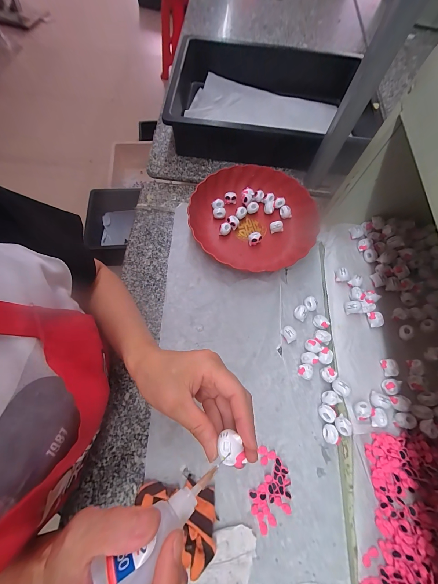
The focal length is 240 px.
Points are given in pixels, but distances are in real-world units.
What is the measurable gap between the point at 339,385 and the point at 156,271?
36.1 centimetres

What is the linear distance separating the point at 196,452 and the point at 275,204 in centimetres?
47.5

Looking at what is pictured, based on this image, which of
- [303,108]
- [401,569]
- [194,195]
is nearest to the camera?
[401,569]

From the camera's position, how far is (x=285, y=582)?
29.9 cm

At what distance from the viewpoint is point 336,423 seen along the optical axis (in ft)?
1.163

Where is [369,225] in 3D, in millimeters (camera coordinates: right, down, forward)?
(291, -130, 481)

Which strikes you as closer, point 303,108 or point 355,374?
point 355,374

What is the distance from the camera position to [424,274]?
457 mm

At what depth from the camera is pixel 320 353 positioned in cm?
40.1

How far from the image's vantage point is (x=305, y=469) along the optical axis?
0.349 meters

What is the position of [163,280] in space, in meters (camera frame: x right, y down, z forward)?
(-0.105, -0.022, 0.444)

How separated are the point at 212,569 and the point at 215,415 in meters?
0.245

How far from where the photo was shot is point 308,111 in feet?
2.072

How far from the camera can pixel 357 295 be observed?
42.6 cm

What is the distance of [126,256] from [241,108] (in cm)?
49.9

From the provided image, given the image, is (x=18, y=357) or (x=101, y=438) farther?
(x=101, y=438)

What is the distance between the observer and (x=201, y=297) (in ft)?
1.423

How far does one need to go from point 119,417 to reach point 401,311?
0.493 m

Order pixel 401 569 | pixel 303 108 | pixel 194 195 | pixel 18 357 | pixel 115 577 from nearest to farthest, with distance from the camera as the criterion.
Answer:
1. pixel 115 577
2. pixel 18 357
3. pixel 401 569
4. pixel 194 195
5. pixel 303 108

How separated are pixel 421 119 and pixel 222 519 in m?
0.544

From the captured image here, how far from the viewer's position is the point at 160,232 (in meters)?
0.485

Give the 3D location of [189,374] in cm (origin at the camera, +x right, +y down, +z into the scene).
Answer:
(-2.7, 7.2, 20.5)

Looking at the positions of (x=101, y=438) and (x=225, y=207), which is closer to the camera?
(x=101, y=438)
